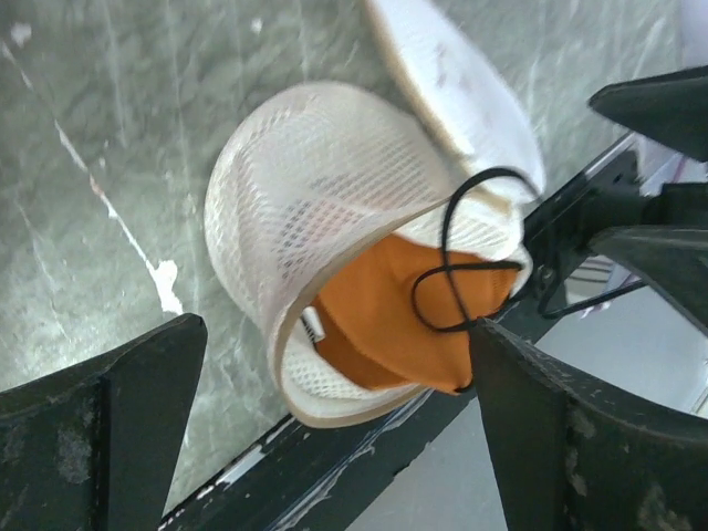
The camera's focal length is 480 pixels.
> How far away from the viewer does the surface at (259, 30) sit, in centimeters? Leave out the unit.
26.4
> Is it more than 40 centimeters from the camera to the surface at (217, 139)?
No
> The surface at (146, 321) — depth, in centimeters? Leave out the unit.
25.9
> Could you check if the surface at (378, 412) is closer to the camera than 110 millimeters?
No
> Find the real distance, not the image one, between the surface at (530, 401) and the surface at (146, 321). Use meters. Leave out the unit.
0.220
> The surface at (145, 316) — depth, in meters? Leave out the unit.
0.259
